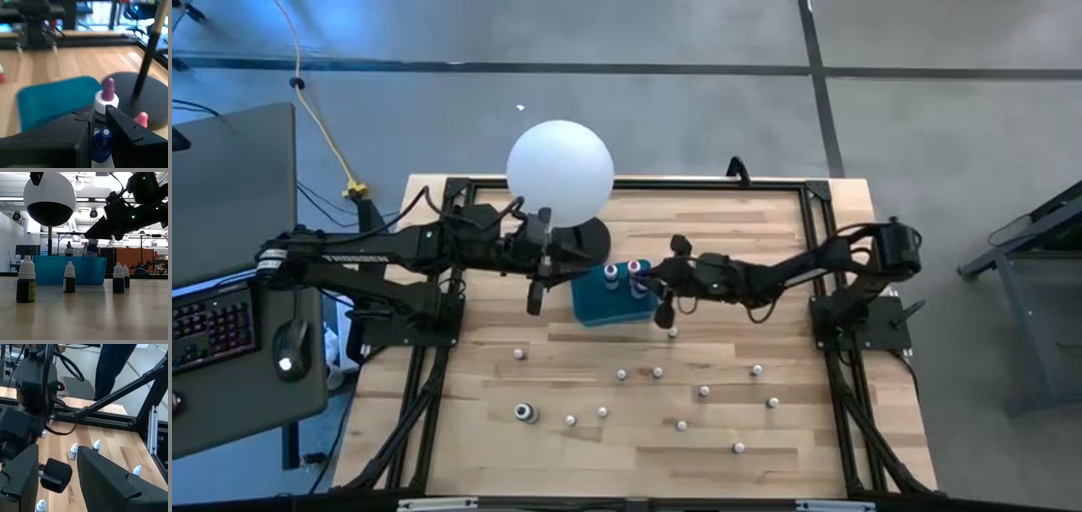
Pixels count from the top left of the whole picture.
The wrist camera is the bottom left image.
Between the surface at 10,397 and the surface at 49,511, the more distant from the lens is the surface at 10,397.
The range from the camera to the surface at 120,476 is seventy-seven millimetres.
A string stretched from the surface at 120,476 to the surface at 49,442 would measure five hundred forty-six millimetres.
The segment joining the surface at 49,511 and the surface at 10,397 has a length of four hundred forty-one millimetres.
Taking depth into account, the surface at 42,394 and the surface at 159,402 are five hundred nineteen millimetres apart.
